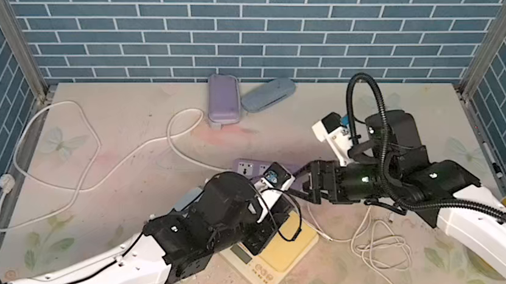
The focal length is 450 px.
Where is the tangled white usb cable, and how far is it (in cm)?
(385, 249), 93.1 cm
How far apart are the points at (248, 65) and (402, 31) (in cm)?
40.5
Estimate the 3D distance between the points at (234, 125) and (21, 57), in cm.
58.5
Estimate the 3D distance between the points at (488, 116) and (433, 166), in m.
0.715
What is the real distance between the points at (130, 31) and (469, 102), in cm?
96.0
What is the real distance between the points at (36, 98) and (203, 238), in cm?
86.8
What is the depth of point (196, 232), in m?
0.618
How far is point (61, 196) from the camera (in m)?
1.030
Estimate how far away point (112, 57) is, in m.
1.192
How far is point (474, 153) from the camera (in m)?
1.108
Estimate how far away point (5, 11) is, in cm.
104.8
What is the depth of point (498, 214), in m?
0.522
